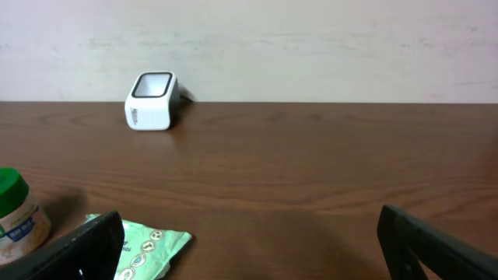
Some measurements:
If the camera image is displayed rotated a half-turn, which side, right or left, would the teal packet at pixel [151, 245] be on relative to the green cap at pixel [14, 189]?

Left.

After spinning the image a full circle, would the green cap at pixel [14, 189] lie right or left of centre?

Left.

